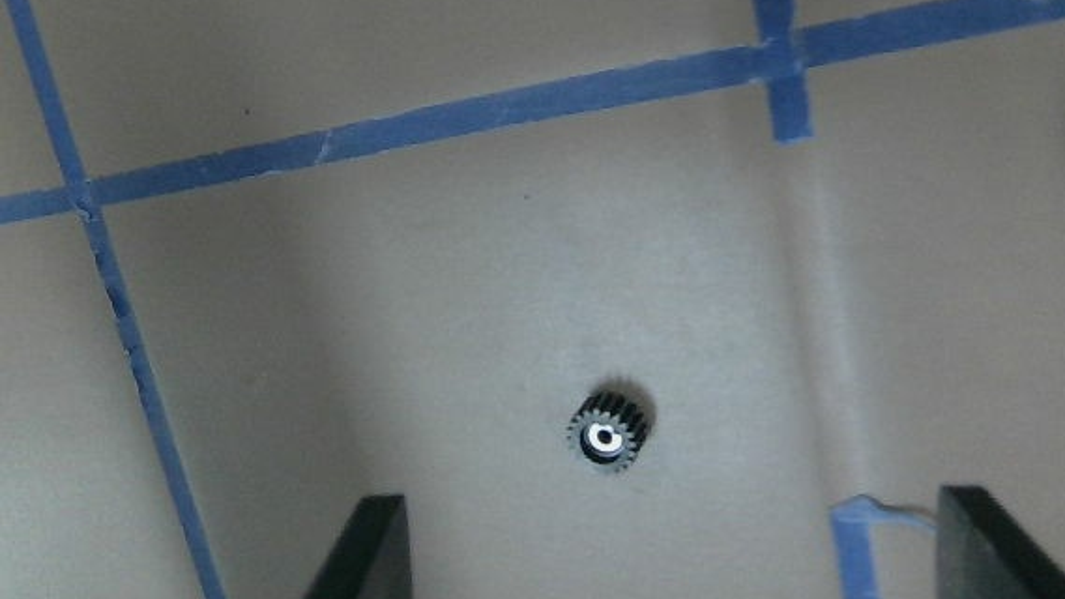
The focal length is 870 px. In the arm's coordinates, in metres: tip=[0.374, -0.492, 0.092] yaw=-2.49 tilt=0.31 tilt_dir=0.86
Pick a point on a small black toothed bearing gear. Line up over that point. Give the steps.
Small black toothed bearing gear: pixel (609, 429)
Spot straight below the gripper: (739, 351)
Offset right in the picture ≈ -0.037 m
Offset up in the picture ≈ -0.026 m
Picture right, in the arm's axes = (cos(yaw), sin(yaw)) = (cos(-2.49), sin(-2.49)) = (-0.795, -0.606)
Picture up, in the arm's axes = (-sin(yaw), cos(yaw)) = (0.606, -0.795)
Move = offset right * picture right + offset up * picture up = -0.037 * (-0.795, -0.606) + (-0.026) * (0.606, -0.795) = (0.014, 0.043) m
Target = tip + move = (0.374, -0.492) + (0.014, 0.043) = (0.388, -0.449) m
Distance to move = sqrt(0.014^2 + 0.043^2) = 0.045 m
Already lined up (within 0.02 m)? 0.045 >= 0.02, so no
